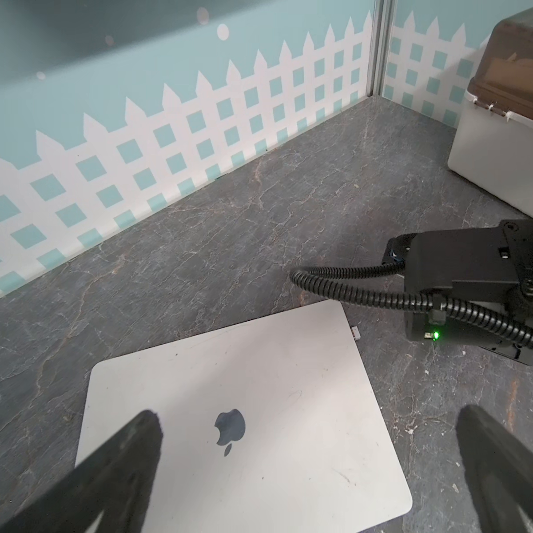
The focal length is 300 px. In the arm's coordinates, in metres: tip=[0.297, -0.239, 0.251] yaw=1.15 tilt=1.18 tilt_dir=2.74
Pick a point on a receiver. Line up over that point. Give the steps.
Receiver: at (356, 332)
Spot straight below the gripper: (320, 495)
Error right in the picture ≈ 0.050 m
Error up in the picture ≈ 0.153 m
Picture right, in the arm's axes = (cos(yaw), sin(yaw)) = (cos(1.15), sin(1.15)) = (0.408, 0.913)
Picture up, in the arm's axes = (-sin(yaw), cos(yaw)) = (-0.913, 0.408)
Move = error right · picture right + error up · picture up = 0.050 · (0.408, 0.913) + 0.153 · (-0.913, 0.408) = (-0.119, 0.108) m
New position = tip + move = (0.297, -0.239) + (-0.119, 0.108) = (0.178, -0.131) m
Distance to move = √((-0.119)² + 0.108²) = 0.161 m
Lined up to begin with (within 0.02 m)? 0.161 ≥ 0.02, so no
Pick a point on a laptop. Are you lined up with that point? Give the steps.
Laptop: at (268, 369)
Spot straight below the gripper: (320, 495)
Error right in the picture ≈ -0.056 m
Error up in the picture ≈ 0.111 m
Picture right, in the arm's axes = (cos(yaw), sin(yaw)) = (cos(1.15), sin(1.15)) = (0.408, 0.913)
Picture up, in the arm's axes = (-sin(yaw), cos(yaw)) = (-0.913, 0.408)
Move = error right · picture right + error up · picture up = -0.056 · (0.408, 0.913) + 0.111 · (-0.913, 0.408) = (-0.124, -0.006) m
New position = tip + move = (0.297, -0.239) + (-0.124, -0.006) = (0.173, -0.245) m
Distance to move = √((-0.124)² + (-0.006)²) = 0.124 m
Lined up (within 0.02 m)? 0.124 ≥ 0.02, so no
